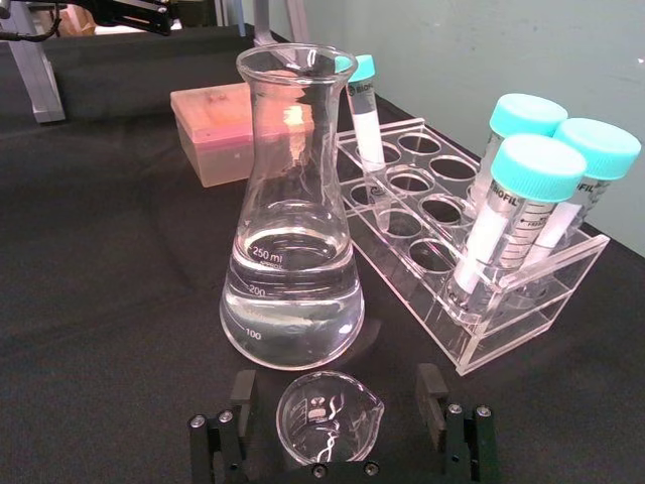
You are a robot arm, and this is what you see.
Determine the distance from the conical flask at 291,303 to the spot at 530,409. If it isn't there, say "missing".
~14.1 centimeters.
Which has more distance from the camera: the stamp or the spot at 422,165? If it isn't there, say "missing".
missing
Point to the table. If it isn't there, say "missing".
122,252
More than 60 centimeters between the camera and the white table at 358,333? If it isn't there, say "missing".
missing
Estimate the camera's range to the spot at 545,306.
~21.7 centimeters.
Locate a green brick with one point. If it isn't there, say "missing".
missing
